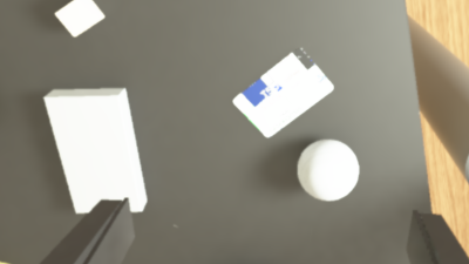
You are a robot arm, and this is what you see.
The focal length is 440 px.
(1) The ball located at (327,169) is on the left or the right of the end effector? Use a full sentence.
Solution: Aligning the TCP with the ball located at (327,169) requires a shift to the right.
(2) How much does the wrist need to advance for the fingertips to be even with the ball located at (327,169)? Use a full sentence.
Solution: The forward distance from the fingertips along the gripper's pointing direction to the ball located at (327,169) is 24.3cm.
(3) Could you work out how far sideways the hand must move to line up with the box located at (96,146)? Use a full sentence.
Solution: The off-center distance of the box located at (96,146) from the gripper centerline is 19.2cm to the left.
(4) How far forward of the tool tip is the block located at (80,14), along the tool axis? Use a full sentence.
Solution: Measured along the approach axis, the fingertips are short of the block located at (80,14) by 26.5cm.
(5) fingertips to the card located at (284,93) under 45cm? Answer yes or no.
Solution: Yes.
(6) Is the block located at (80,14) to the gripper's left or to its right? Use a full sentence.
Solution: To line up with the block located at (80,14), the gripper must shift left.
